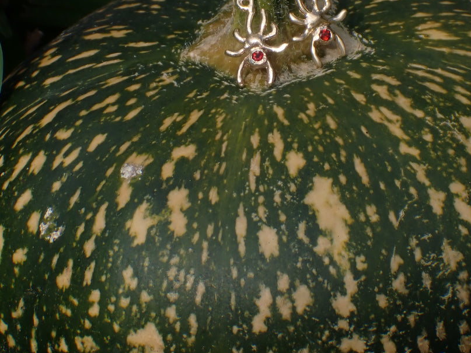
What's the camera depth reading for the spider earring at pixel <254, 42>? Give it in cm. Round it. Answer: Around 23 centimeters.
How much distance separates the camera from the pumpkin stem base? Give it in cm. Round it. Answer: Around 24 centimeters.
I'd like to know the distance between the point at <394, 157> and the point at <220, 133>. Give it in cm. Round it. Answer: Around 4 centimeters.
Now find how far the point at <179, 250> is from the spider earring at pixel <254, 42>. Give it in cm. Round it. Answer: Around 5 centimeters.
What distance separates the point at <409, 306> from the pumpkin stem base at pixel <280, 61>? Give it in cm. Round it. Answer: Around 6 centimeters.
